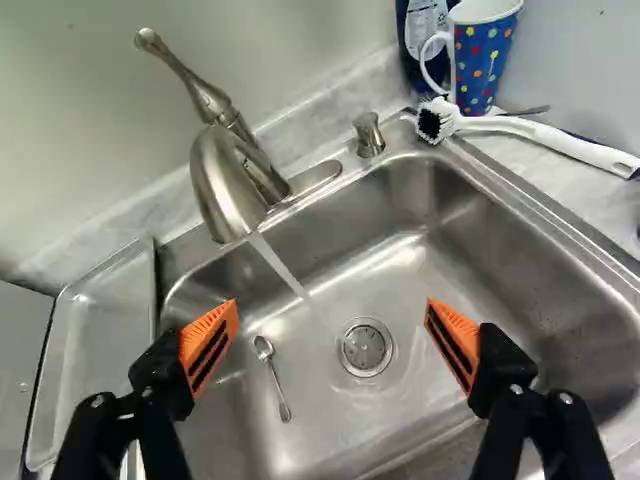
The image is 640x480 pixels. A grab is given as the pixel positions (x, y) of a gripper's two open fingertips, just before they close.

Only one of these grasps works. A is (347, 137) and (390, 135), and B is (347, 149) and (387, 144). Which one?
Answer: A

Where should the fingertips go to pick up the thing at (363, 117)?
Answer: [[350, 141], [386, 130]]

